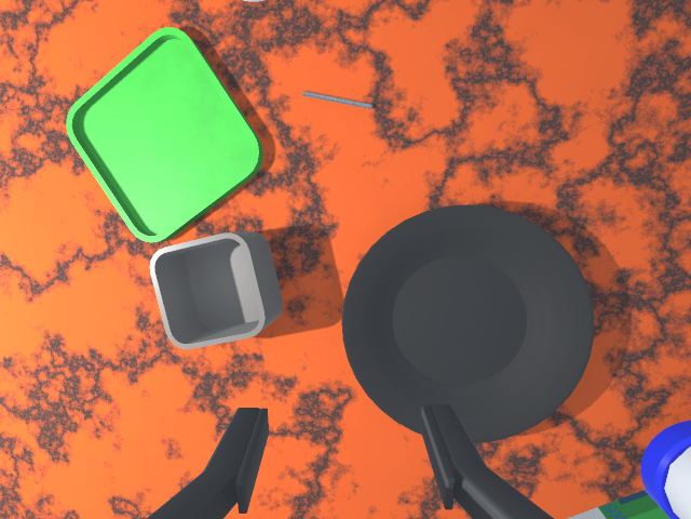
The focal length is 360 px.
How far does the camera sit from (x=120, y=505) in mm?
385

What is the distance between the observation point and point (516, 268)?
299mm

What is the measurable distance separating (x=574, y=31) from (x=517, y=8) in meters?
0.05

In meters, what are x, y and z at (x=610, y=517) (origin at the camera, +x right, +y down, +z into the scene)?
(0.356, 0.346, 0.479)

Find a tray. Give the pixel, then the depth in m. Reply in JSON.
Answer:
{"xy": [216, 289], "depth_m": 0.343}

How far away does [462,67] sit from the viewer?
0.974 ft

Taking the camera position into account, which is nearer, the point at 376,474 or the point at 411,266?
the point at 411,266

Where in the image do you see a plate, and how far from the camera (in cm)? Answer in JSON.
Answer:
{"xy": [469, 320], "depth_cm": 31.2}

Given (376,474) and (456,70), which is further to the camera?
(376,474)

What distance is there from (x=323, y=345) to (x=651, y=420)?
288mm

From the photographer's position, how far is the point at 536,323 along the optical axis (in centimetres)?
30.2

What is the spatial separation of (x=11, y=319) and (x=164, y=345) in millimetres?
178

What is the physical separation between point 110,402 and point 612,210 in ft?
1.67

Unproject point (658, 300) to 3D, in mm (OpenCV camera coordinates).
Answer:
(257, 33, 293)

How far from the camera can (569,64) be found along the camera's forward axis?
28.6cm

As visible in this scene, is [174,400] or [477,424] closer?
[477,424]

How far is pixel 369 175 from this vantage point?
31.6 centimetres

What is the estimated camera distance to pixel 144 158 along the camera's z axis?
0.34 meters

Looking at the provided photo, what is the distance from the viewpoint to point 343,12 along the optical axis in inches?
12.03
